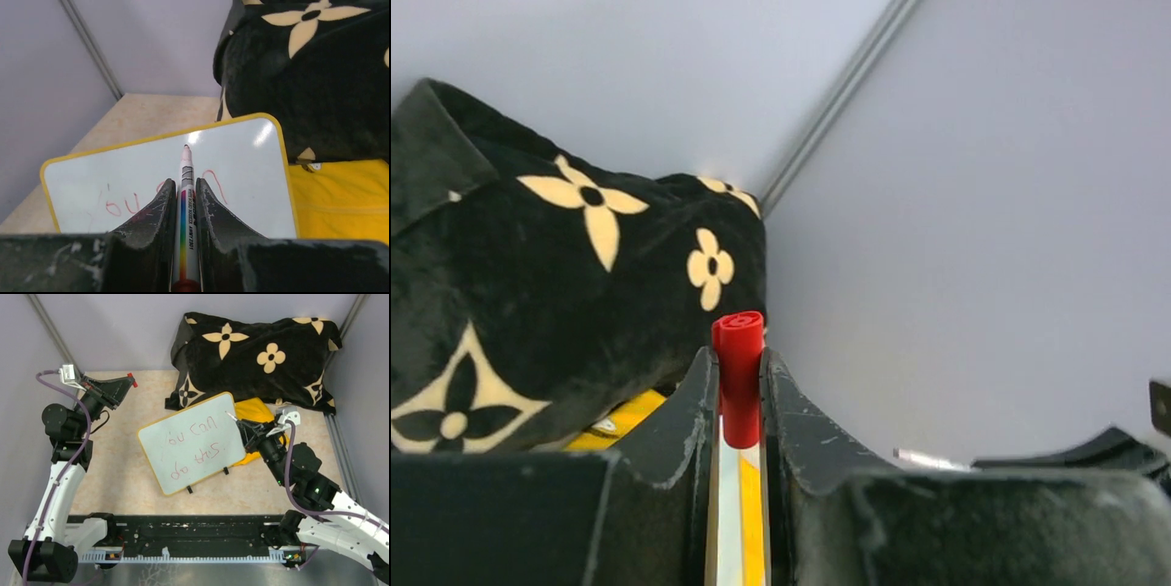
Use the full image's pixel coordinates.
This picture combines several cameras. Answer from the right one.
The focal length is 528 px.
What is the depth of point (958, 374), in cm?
84.9
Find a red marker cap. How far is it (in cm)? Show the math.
Position in the image: (741, 367)
Edge pixels: (738, 313), (738, 448)
Size in pixels = 448 - 313 = 135 px
Actual size ~ 3.7 cm
Distance from the camera = focal length * actual size / size in pixels = 528 * 3.7 / 135 = 14.5 cm
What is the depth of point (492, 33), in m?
0.504
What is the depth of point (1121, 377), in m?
0.726
